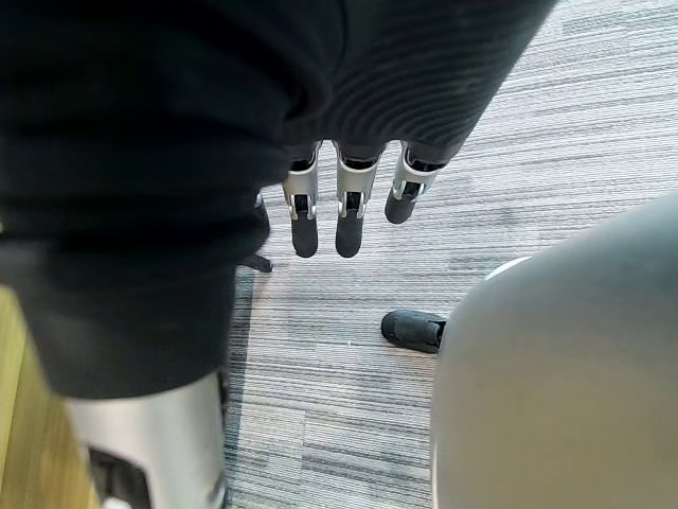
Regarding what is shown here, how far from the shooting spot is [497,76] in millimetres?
61

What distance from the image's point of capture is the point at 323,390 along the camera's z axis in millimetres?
577

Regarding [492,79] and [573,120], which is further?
[573,120]

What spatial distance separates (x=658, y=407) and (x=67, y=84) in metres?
0.133

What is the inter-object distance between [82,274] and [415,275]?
1.791 ft

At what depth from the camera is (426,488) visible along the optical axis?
491 mm

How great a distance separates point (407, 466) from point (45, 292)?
22.91 inches

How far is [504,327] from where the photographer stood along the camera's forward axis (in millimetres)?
116

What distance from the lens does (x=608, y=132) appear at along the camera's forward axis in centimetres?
49.3

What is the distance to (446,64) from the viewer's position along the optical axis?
0.054 meters

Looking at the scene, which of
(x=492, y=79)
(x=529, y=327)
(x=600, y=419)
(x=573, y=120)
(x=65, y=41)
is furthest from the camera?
(x=573, y=120)

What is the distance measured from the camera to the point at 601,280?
0.101 metres

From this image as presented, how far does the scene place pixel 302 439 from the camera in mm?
573

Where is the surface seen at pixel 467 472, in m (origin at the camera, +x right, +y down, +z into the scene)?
(0.049, 0.073, 0.113)

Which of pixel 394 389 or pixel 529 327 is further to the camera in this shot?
pixel 394 389

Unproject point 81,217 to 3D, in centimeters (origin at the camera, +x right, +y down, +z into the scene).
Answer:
(-3.1, -0.6, 4.0)

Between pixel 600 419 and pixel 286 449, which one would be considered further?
pixel 286 449

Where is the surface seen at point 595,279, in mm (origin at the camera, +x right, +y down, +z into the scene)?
(85, 4, 103)

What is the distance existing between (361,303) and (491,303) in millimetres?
459

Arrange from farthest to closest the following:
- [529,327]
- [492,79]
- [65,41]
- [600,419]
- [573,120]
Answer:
1. [573,120]
2. [529,327]
3. [600,419]
4. [492,79]
5. [65,41]

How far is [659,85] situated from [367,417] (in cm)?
69.8

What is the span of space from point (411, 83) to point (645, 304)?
0.094 metres

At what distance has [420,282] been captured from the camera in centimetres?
55.1
